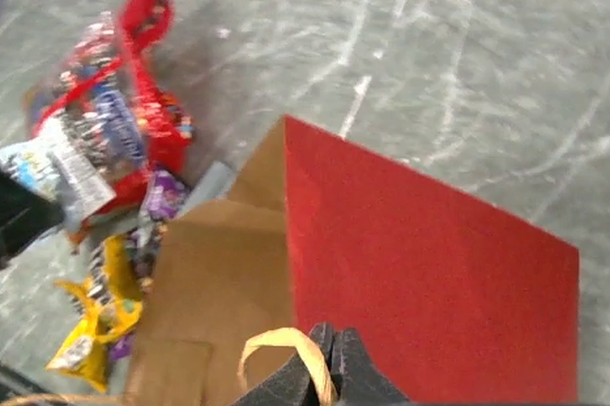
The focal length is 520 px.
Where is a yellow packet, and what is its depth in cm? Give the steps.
Position in the image: (112, 283)
Edges: (103, 240), (123, 335)
Size in pixels = √((123 - 103)² + (335 - 240)²) = 97 px
True size ≈ 9.4 cm
Depth = focal length × true size / size in pixels = 520 × 9.4 / 97 = 50.4 cm
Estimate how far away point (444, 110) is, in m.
0.487
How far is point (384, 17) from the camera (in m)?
0.517
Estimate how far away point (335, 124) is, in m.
0.512
